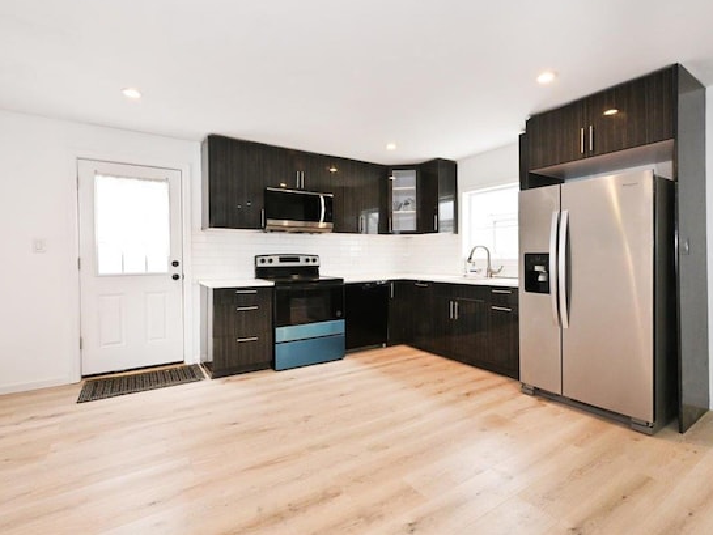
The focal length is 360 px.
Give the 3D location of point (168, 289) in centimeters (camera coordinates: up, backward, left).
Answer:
(-23, -373, 195)

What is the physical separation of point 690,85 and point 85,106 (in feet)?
14.6

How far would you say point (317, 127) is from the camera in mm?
3399

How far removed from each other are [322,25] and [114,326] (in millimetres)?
3262

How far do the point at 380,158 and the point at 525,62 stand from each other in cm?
240

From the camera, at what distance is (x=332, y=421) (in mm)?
2526

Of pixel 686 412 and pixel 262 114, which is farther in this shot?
pixel 262 114

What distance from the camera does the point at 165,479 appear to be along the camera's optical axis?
1.88 metres

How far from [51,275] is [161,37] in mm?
2444

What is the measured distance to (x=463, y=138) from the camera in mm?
3758

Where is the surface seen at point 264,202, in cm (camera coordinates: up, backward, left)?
(70, -386, 98)

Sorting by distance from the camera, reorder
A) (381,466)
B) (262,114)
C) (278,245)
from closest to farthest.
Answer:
(381,466) < (262,114) < (278,245)

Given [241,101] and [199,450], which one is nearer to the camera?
[199,450]

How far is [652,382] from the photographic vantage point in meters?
2.32

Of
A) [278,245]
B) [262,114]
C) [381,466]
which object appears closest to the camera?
[381,466]

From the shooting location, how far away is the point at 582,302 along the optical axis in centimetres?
261

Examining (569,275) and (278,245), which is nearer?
(569,275)

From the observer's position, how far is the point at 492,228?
4.31 metres

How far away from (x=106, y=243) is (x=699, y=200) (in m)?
4.91

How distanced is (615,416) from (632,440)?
0.30 metres

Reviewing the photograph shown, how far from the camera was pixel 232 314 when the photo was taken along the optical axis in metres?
3.42

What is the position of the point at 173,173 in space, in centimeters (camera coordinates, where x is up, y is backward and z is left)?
(98, -374, 191)

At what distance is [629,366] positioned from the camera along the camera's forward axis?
7.91 ft
